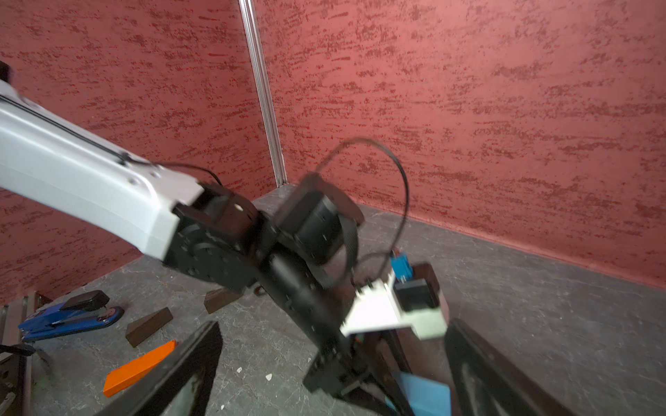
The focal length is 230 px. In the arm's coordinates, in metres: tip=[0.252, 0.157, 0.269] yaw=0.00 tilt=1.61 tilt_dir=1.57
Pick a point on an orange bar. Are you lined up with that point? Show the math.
Orange bar: pixel (130, 373)
Spot straight below the gripper: below the picture
Gap right in the picture ≈ -0.321 m
Gap up in the picture ≈ 0.147 m
Picture right, in the arm's axes = (cos(yaw), sin(yaw)) = (cos(0.00), sin(0.00)) = (1.000, 0.000)
Picture up, in the arm's axes = (-sin(yaw), cos(yaw)) = (0.000, 1.000)
Move = gap right * picture right + gap up * picture up = -0.321 * (1.000, 0.000) + 0.147 * (0.000, 1.000) = (-0.321, 0.147) m
Target = tip + move = (0.252, 0.157) + (-0.321, 0.147) = (-0.069, 0.304) m
Distance to move = sqrt((-0.321)^2 + 0.147^2) = 0.353 m
Lined up (within 0.02 m)? 0.353 >= 0.02, so no
